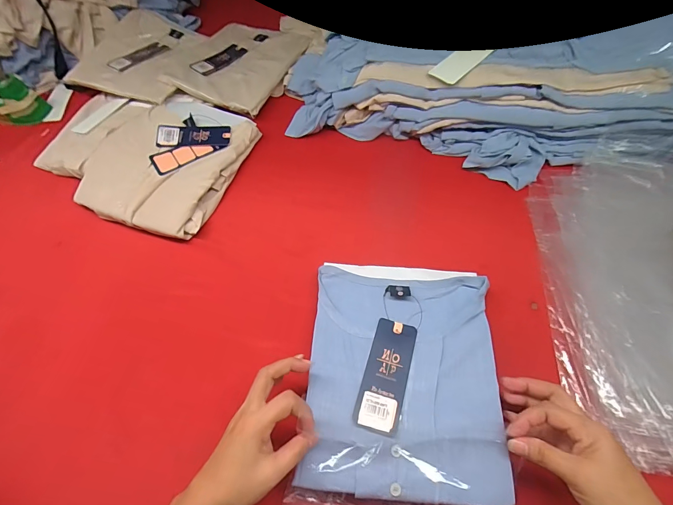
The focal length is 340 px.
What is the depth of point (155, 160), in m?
0.560
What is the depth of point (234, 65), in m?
0.688
